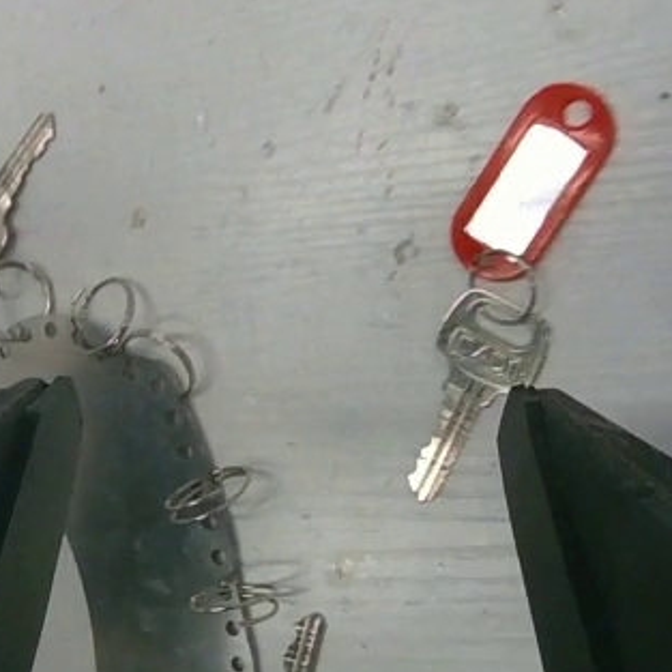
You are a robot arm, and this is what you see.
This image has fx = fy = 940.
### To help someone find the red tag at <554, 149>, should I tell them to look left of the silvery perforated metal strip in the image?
no

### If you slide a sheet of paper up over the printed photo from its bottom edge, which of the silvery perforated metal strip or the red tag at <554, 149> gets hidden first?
the silvery perforated metal strip

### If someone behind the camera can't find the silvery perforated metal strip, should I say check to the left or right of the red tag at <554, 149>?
left

